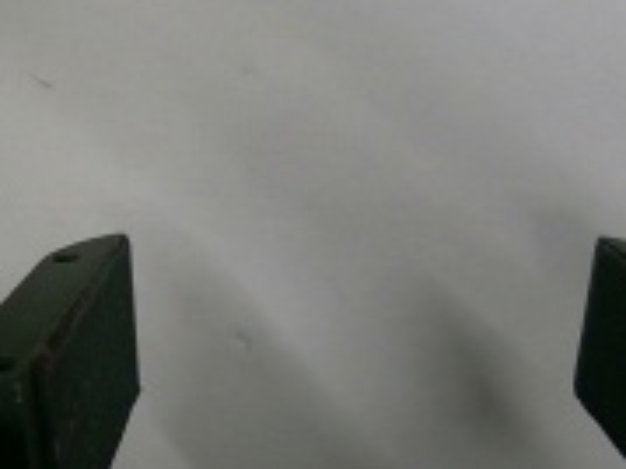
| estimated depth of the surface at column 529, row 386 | 123 mm |
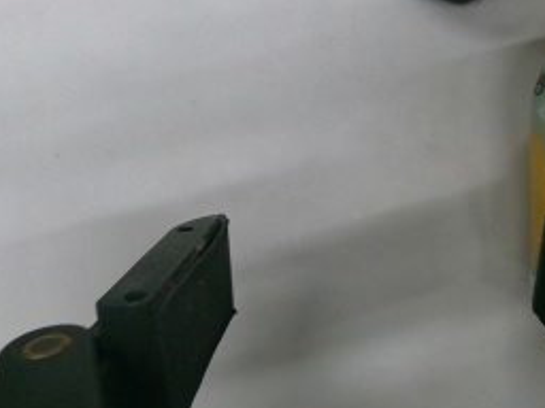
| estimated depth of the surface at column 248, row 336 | 130 mm |
